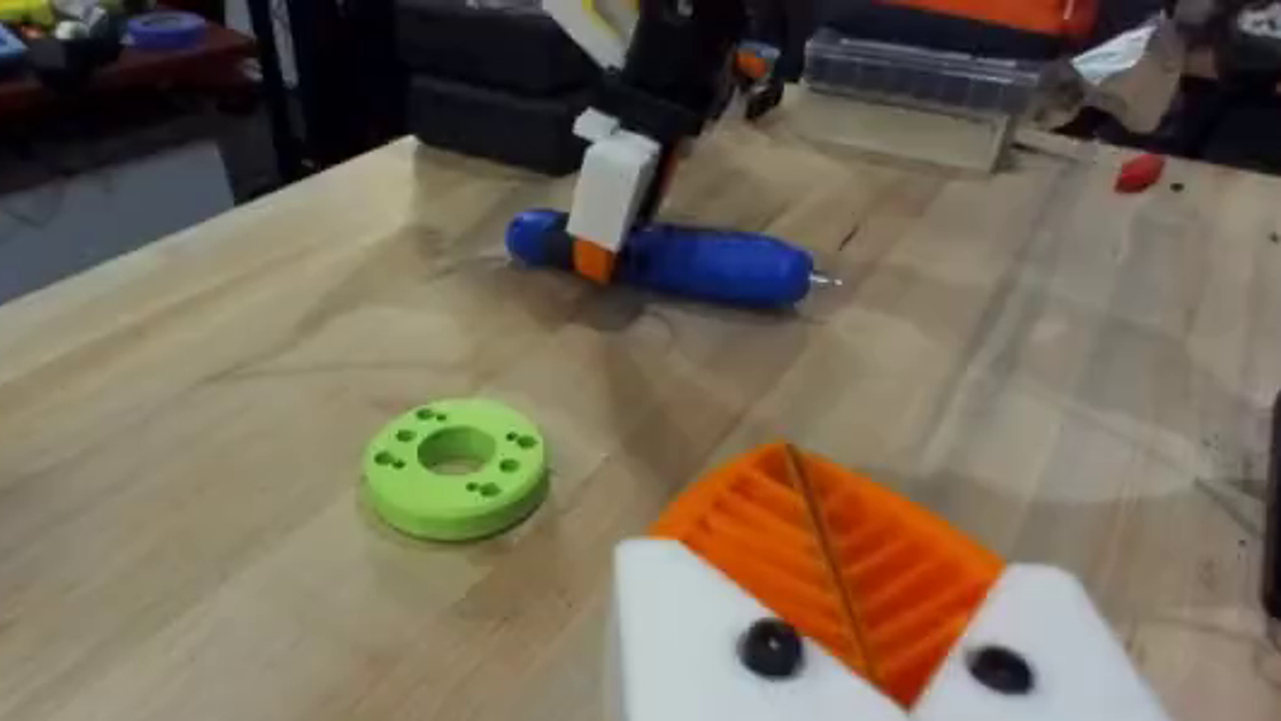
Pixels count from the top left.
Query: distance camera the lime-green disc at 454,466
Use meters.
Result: 0.445 m
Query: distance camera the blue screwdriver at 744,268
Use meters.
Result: 0.547 m
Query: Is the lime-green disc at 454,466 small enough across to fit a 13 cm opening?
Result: yes
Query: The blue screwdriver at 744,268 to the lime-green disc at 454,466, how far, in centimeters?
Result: 22.9 cm
